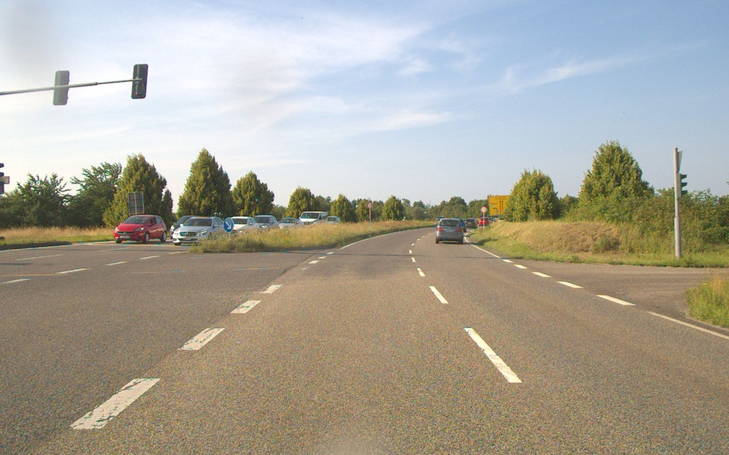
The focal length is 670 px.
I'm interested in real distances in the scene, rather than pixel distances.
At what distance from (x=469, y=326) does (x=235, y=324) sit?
335cm

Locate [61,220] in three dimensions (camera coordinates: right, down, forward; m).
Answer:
(-32.45, -0.68, 71.69)

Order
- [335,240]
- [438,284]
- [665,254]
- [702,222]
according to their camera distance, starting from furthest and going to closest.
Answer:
[335,240] → [702,222] → [665,254] → [438,284]

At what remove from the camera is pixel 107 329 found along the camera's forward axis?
9090 millimetres

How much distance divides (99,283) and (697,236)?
950 inches

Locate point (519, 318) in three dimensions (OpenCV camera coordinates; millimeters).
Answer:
(2495, 1394, 10642)

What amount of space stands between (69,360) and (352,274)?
1161 centimetres

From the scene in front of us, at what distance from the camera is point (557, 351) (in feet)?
25.8

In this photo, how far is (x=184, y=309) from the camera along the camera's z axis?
36.2 ft

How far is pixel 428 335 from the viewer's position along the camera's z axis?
8.88 metres

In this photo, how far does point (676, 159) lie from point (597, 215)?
29.5ft

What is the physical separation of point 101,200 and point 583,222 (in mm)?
59225

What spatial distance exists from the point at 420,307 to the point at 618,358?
4442mm

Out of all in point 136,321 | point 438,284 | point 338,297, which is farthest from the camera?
point 438,284

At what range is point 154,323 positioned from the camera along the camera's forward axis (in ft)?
31.3

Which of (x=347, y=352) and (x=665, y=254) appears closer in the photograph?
(x=347, y=352)

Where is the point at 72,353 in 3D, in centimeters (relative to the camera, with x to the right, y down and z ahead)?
(-322, 132, 741)

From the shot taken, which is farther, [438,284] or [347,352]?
[438,284]

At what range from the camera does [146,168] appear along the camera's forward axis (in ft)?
222

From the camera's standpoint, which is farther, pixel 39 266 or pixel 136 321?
pixel 39 266

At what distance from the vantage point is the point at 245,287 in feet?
47.7

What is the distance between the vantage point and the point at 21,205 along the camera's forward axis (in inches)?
2812

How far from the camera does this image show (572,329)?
9574 millimetres
